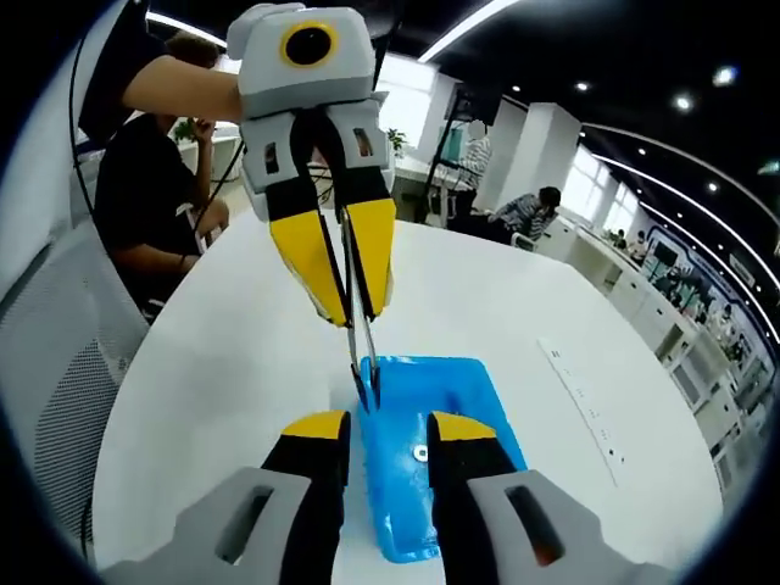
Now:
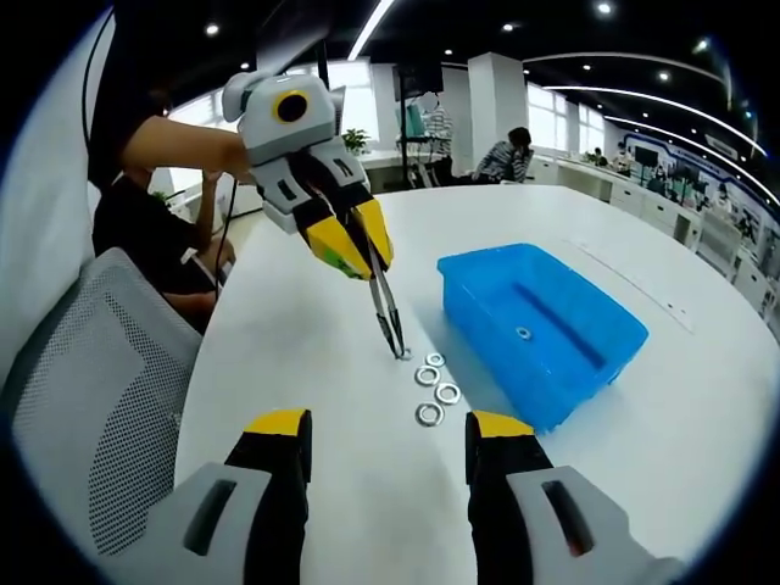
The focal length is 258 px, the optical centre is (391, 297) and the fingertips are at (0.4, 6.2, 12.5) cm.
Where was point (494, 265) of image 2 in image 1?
[431, 371]
